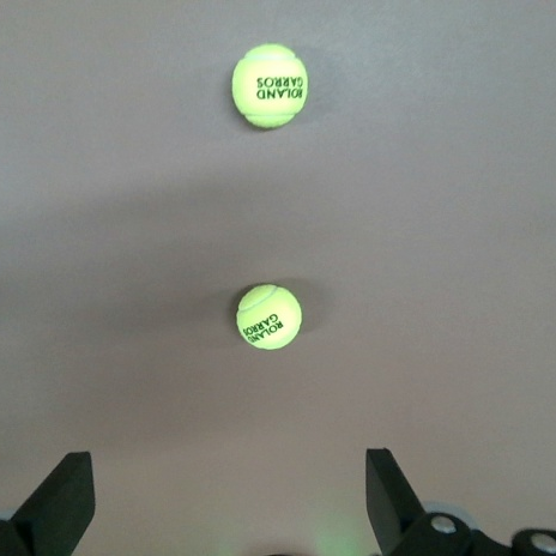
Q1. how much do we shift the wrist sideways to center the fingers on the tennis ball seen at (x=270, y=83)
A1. 21 mm right.

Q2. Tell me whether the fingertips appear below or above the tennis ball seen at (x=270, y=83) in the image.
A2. Below.

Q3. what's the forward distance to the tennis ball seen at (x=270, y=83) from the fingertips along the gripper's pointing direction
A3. 249 mm.

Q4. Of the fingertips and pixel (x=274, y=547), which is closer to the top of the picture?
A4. The fingertips.

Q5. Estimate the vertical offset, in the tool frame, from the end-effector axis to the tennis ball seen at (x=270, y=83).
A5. 205 mm up.

